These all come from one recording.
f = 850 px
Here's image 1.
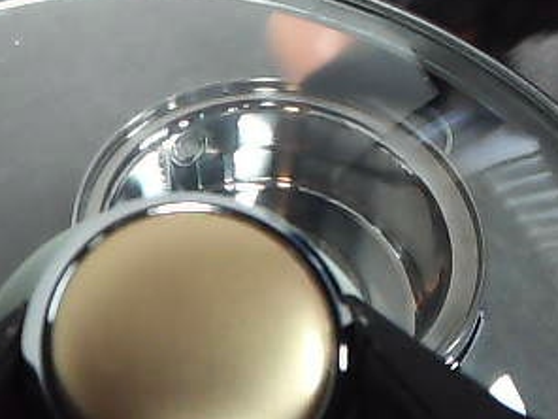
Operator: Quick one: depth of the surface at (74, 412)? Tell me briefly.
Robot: Roughly 4.0 in.
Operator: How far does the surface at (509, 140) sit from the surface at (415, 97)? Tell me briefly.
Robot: Roughly 1.0 in.
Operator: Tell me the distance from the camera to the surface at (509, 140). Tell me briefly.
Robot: Roughly 8.3 in.
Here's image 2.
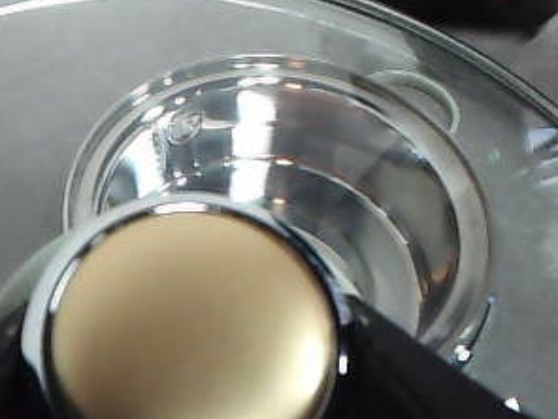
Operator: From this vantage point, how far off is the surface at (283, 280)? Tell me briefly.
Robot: Depth: 4.4 in.
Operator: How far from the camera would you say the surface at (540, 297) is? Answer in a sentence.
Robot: I'd say 24.2 in.
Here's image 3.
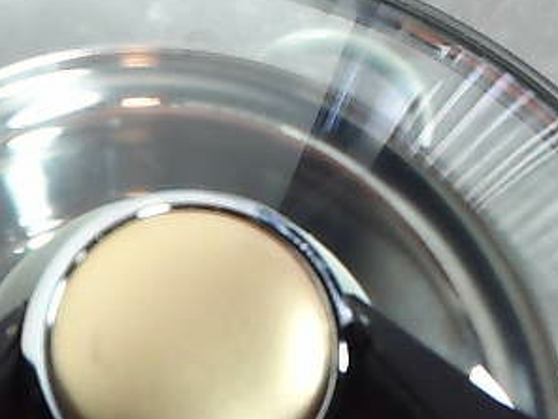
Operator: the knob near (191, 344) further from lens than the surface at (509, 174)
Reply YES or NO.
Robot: NO
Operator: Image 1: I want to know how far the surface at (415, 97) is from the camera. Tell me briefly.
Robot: 8.6 in.
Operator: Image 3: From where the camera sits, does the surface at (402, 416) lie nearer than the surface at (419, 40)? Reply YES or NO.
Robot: YES
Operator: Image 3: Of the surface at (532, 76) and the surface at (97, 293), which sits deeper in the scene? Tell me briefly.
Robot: the surface at (532, 76)
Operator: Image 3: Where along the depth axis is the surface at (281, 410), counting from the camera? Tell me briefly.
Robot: About 4.1 in from the camera.
